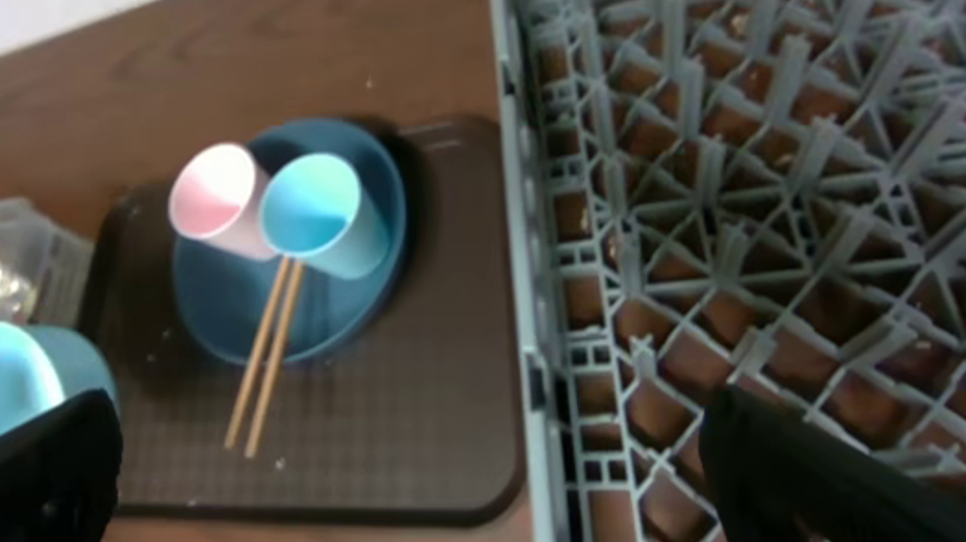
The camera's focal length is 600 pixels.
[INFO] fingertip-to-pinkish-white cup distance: 41.9 cm
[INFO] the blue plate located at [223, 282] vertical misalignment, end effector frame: Down 18.7 cm
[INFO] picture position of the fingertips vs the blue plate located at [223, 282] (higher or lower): Lower
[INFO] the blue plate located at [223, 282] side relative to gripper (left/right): Left
